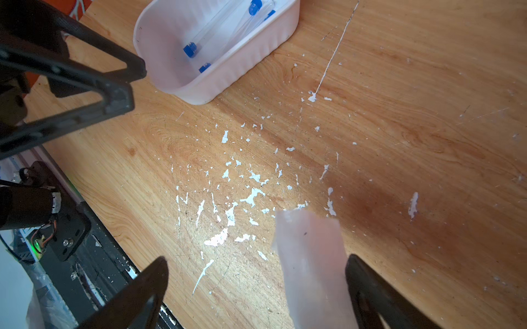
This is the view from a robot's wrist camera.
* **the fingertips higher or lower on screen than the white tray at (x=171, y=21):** lower
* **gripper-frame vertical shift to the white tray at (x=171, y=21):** up: 5.7 in
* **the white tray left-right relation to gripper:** left
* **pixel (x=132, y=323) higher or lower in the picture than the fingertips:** lower
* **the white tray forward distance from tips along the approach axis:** 12.1 in
